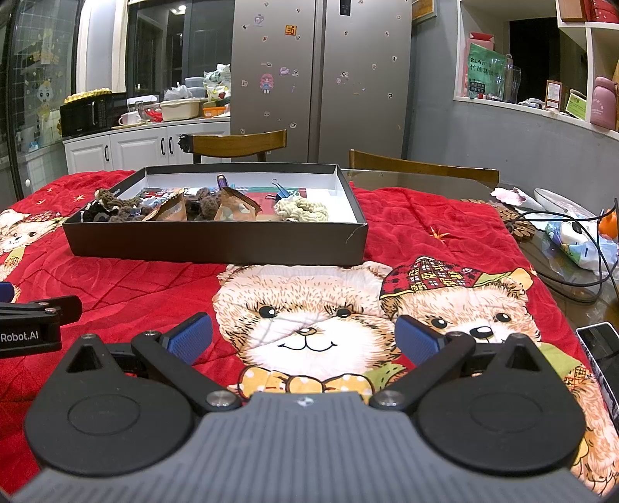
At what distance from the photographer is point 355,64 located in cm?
125.4

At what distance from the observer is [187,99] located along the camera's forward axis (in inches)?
64.45

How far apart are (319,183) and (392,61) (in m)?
1.286

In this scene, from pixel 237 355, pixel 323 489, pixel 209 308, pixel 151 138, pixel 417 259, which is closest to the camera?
pixel 323 489

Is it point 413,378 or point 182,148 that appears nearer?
point 413,378

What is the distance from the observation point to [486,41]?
0.837 metres

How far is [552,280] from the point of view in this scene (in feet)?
0.872

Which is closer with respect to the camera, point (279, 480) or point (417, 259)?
point (279, 480)

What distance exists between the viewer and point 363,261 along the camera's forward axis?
26.5 centimetres

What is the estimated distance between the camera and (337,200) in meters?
0.383

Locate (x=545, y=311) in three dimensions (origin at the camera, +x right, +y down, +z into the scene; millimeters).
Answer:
(214, 59, 187)

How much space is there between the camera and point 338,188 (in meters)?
0.398

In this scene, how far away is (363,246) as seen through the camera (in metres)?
0.252

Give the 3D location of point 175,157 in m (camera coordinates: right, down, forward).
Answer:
(-0.868, -0.580, 1.711)

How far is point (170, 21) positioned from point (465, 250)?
101.68 inches

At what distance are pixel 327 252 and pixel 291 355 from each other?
0.349 ft

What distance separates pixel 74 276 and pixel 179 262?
120 mm
